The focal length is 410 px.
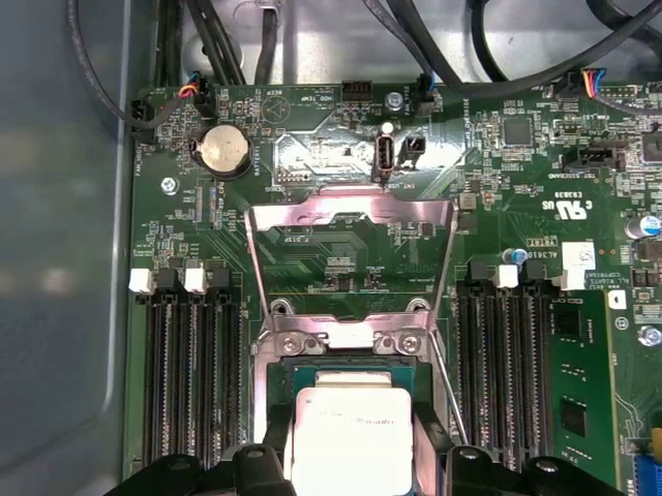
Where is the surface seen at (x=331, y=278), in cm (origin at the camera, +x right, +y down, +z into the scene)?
(0.1, 1.1, 16.7)

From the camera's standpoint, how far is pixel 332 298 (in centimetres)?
16.6

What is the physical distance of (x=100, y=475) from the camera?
150 mm

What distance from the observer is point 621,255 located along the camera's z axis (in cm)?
16.7

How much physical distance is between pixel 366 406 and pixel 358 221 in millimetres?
72

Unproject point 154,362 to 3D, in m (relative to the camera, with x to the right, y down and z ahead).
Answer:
(-0.069, 0.044, 0.162)

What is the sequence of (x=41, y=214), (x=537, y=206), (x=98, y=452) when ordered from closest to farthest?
(x=41, y=214) < (x=98, y=452) < (x=537, y=206)

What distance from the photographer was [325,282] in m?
0.17

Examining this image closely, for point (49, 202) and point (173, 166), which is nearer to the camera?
point (49, 202)

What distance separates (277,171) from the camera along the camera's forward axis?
6.77 inches

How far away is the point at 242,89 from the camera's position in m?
0.18

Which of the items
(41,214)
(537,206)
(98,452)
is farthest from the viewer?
(537,206)

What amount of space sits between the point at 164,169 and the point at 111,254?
4.1 cm

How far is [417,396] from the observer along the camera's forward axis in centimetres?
15.8

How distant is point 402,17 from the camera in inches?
5.05

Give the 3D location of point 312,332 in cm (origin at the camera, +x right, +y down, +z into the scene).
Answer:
(-0.6, 3.1, 16.0)

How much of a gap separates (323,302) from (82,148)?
10.4 cm

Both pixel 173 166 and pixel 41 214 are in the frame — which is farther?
pixel 173 166

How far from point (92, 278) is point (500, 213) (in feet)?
0.53

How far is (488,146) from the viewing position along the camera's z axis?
172mm

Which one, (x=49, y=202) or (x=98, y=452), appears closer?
(x=49, y=202)

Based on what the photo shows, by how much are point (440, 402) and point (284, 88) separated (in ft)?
0.47

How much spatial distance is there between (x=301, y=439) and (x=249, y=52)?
17.2cm
